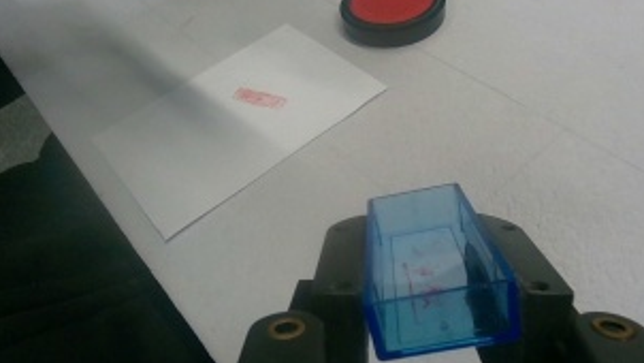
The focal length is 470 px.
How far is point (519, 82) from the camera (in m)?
0.262
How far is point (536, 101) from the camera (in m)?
0.252
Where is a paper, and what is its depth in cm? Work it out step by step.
Pixel: (205, 139)
Endpoints: (131, 188), (331, 52)
Apparent size = √((331 − 131)² + (188 − 52)²) = 242 px
Physical size ≈ 14.4 cm
Depth = focal length × physical size / apparent size = 470 × 14.4 / 242 = 28.0 cm
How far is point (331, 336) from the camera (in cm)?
7.8
